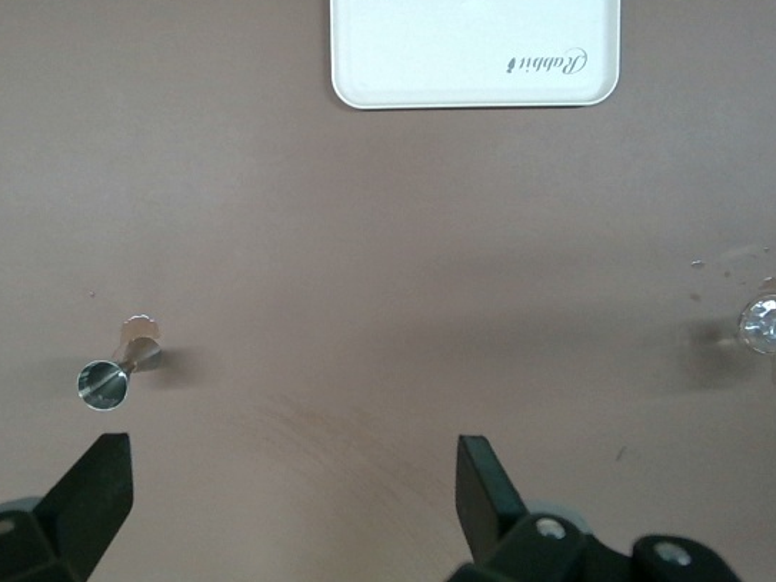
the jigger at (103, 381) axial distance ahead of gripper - 346 millimeters
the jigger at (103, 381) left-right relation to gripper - left
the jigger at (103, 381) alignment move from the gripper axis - 201 millimeters left, then 82 millimeters down
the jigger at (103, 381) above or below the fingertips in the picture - above
